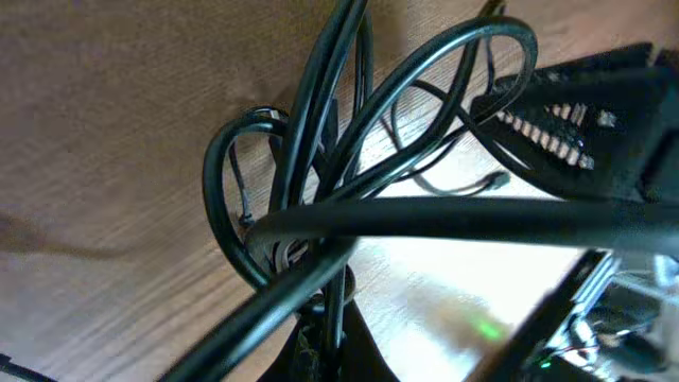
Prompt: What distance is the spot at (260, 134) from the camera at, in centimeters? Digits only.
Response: 20.2

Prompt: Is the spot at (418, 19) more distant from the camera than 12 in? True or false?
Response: false

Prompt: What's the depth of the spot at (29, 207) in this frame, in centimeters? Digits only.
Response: 15.2

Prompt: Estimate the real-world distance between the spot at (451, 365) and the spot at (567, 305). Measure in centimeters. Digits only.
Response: 20.6

